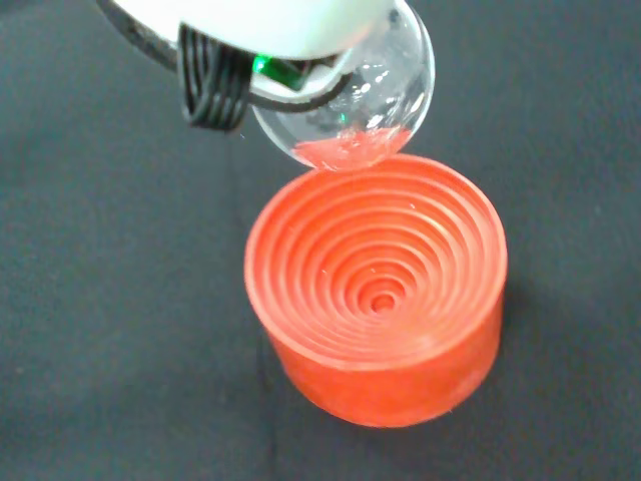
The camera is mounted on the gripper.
(1) depth of pixel <379, 181>
Give it in m. Number only.
Solution: 0.243
(2) What is the distance between the camera and pixel <352, 459> (m)? Number only.
Solution: 0.226
(3) Distance of pixel <42, 447> from camera < 0.4 m?
Solution: Yes.
(4) what depth is pixel <472, 395> at
Give it in m. Number only.
Solution: 0.233
